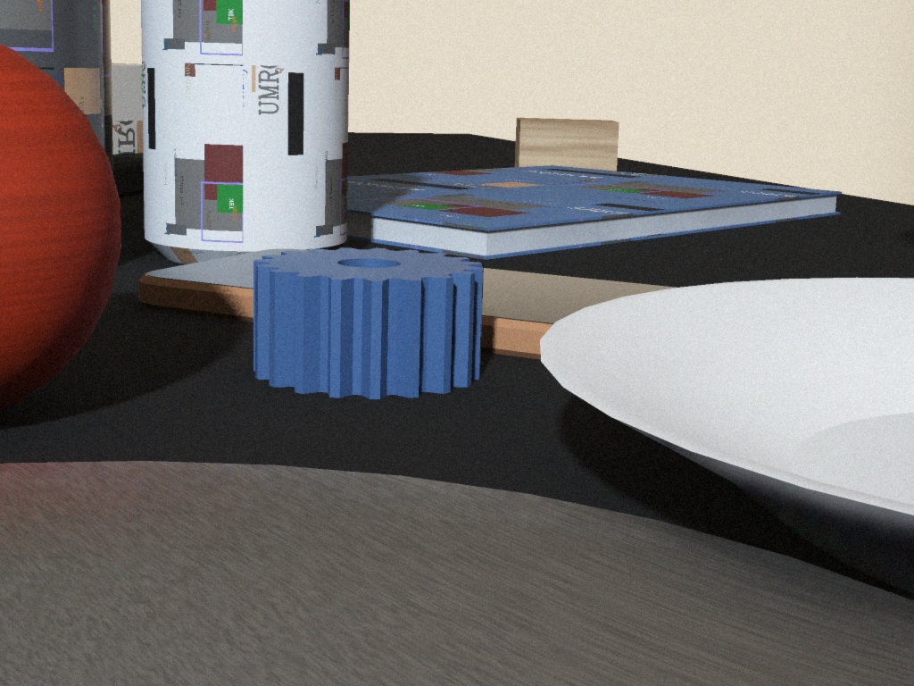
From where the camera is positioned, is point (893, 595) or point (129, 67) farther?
point (129, 67)

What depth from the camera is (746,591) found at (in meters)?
0.133

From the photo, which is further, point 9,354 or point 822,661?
point 9,354

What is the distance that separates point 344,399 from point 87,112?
0.542ft

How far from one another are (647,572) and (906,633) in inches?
1.04

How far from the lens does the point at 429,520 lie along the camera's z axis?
151 millimetres

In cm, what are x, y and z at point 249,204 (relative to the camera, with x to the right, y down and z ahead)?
(-6.1, -4.1, 40.6)

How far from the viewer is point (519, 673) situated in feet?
0.412

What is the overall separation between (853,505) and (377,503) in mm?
52

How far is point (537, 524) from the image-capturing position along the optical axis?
0.149 meters

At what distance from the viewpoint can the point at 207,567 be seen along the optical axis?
0.143m

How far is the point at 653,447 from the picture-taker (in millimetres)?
232

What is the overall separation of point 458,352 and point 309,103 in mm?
162

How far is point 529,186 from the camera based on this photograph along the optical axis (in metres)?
0.607

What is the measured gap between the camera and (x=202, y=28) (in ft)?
1.301

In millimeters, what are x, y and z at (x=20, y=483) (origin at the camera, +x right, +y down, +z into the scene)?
(-50, 16, 157)

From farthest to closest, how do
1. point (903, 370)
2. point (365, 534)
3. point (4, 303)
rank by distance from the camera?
point (903, 370)
point (4, 303)
point (365, 534)
